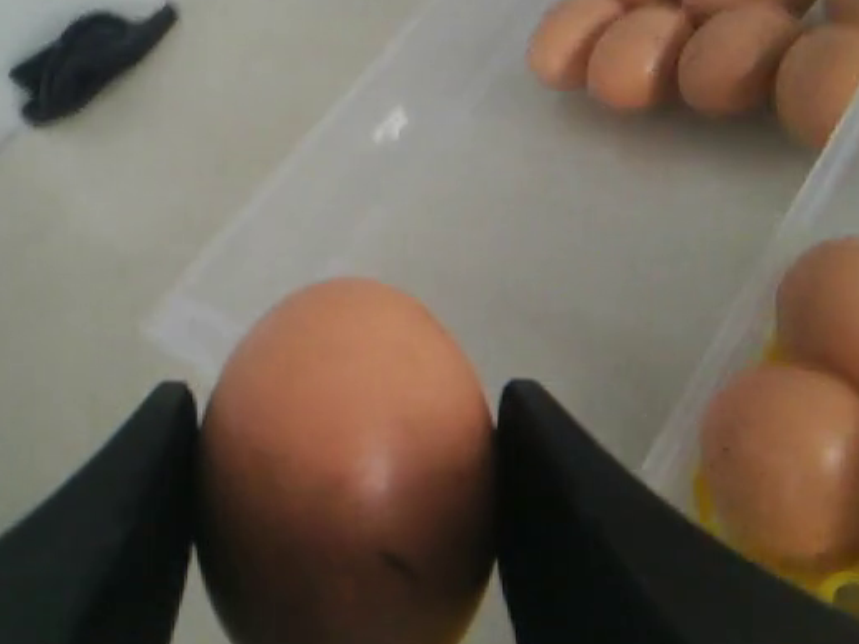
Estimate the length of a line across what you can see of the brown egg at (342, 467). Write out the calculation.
Actual size ≈ 3.7 cm
Edges: (201, 467), (493, 467)
Apparent size = 493 - 201 = 292 px
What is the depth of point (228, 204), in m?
0.55
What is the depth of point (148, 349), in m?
0.48
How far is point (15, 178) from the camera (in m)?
0.82
